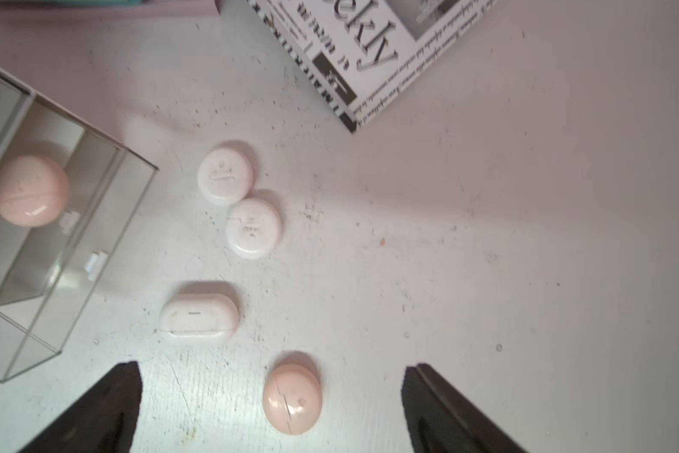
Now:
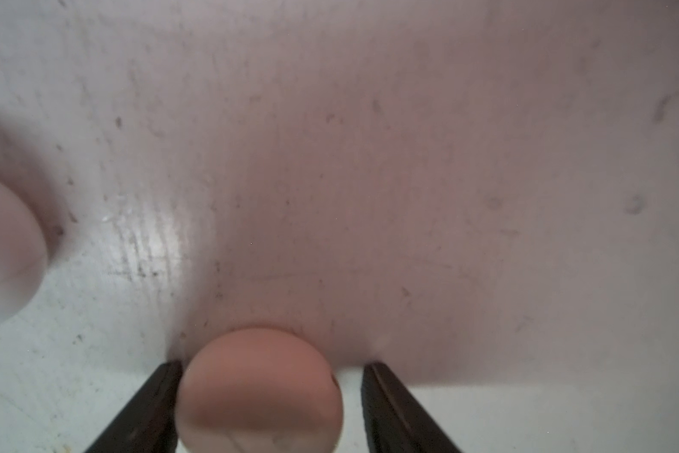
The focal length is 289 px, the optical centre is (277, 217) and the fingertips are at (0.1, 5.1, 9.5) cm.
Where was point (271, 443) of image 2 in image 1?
[297, 413]
